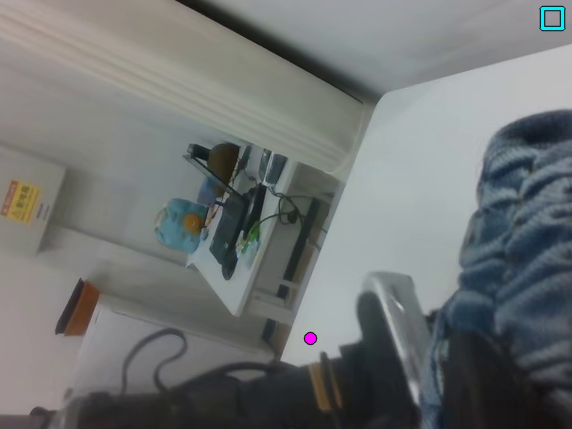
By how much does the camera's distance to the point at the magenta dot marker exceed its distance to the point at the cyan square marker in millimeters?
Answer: ~222 millimetres
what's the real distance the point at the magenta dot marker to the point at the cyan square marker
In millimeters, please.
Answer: ~474 millimetres
